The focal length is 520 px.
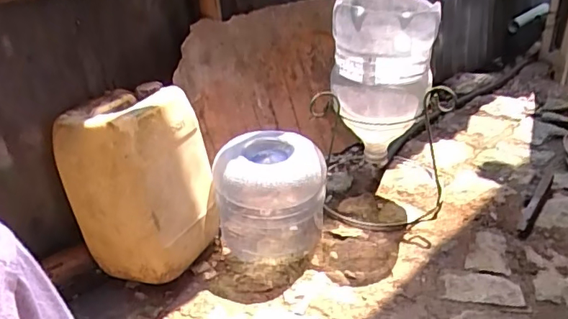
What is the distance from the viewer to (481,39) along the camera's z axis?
7.035 ft

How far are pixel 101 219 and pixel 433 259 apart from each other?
2.388 ft

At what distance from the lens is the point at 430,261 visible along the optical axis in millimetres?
1188

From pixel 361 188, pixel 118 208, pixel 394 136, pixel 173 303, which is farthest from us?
pixel 361 188

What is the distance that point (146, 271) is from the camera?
44.04 inches

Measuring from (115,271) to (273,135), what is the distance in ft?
1.541

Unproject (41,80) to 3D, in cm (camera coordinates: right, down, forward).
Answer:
(-50.4, -16.5, 107.8)

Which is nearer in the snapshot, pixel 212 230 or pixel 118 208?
pixel 118 208

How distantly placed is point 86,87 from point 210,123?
12.43 inches

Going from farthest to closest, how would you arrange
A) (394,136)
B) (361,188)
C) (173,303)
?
(361,188)
(394,136)
(173,303)

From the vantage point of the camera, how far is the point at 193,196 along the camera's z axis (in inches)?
45.87

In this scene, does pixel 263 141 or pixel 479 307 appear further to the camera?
pixel 263 141

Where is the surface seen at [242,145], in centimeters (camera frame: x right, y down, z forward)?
(-9.7, -3.3, 123.3)

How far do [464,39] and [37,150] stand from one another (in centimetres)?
166.2

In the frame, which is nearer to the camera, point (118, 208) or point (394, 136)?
point (118, 208)

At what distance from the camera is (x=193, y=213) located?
1.160 m

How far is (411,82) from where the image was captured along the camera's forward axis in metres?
1.159

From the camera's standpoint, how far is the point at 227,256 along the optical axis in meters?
1.258

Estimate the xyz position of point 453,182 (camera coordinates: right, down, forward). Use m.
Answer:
(0.456, 0.061, 1.427)

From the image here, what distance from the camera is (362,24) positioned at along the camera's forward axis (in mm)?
1102

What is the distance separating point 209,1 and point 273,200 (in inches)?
18.35

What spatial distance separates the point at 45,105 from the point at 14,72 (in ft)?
0.303

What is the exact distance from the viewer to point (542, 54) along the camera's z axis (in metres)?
2.039
